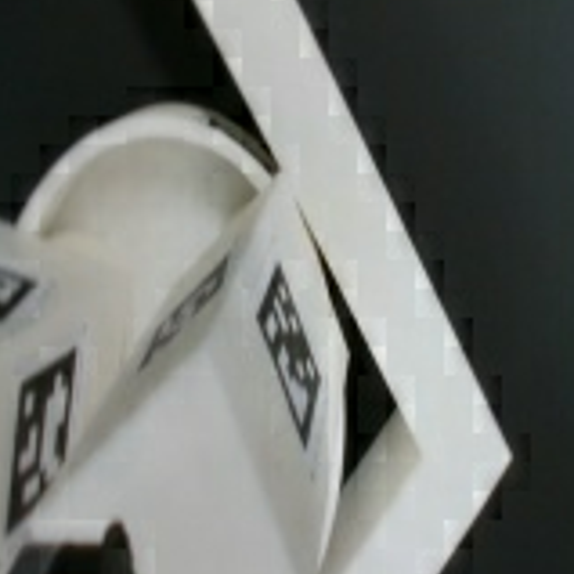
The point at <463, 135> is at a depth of 186 millimetres.
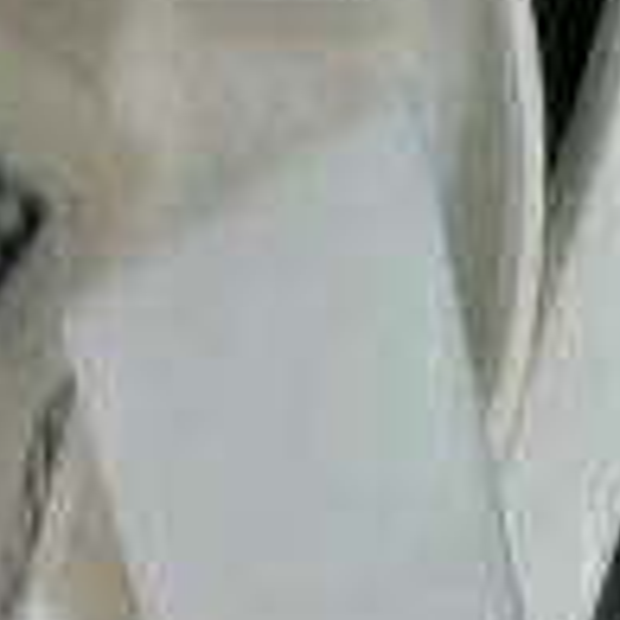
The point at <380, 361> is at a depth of 94 millimetres.
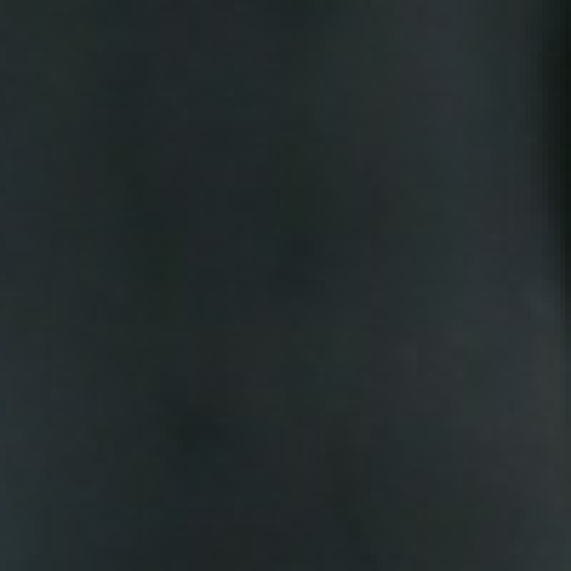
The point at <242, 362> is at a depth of 177 millimetres.
